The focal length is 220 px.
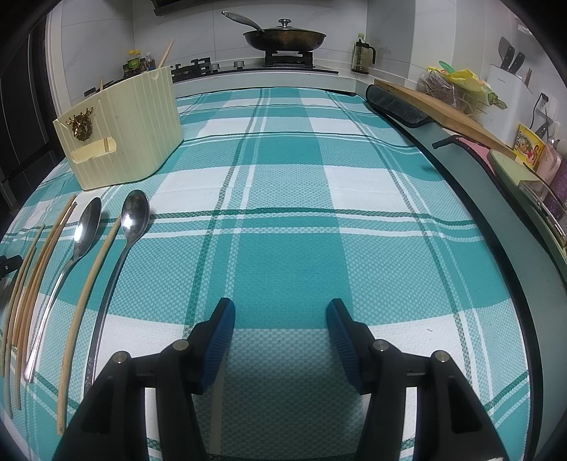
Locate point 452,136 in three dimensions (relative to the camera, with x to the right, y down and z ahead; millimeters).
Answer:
(214, -135, 180)

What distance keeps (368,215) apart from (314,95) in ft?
1.465

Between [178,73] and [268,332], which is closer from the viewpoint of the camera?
[268,332]

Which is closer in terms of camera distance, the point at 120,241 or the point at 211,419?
the point at 211,419

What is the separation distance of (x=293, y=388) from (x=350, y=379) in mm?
35

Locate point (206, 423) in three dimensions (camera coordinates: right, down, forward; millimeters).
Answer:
(-38, 91, 79)

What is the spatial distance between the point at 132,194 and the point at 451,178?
0.361 metres

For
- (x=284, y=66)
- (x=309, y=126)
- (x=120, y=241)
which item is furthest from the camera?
(x=284, y=66)

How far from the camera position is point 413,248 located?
0.488ft

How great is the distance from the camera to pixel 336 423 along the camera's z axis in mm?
80

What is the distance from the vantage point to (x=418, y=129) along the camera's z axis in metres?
0.254

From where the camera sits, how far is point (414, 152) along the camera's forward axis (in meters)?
0.266

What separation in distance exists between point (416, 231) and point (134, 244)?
0.783ft

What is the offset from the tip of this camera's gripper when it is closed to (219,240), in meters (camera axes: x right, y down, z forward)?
(-0.046, -0.040, 0.026)

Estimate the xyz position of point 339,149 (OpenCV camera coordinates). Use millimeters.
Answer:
(75, -119, 247)

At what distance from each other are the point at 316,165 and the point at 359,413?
22.1 cm

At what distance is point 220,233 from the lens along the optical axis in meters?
0.160

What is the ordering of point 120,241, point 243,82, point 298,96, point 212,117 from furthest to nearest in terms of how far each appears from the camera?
point 243,82 > point 298,96 > point 212,117 > point 120,241

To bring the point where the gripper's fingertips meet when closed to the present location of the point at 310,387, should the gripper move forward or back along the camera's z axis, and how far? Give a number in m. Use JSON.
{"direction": "back", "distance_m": 0.036}

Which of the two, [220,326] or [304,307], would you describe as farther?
[304,307]

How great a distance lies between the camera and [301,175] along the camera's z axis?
20.9 centimetres

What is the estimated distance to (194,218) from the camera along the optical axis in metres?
0.170

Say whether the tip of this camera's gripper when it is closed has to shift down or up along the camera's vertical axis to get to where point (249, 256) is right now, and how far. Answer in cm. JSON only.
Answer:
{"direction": "up", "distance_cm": 2.9}

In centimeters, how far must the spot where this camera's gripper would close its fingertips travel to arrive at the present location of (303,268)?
2.8

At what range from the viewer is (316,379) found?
9.6 centimetres

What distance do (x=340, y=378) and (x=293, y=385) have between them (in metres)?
0.025

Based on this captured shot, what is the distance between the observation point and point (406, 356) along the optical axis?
0.070 meters
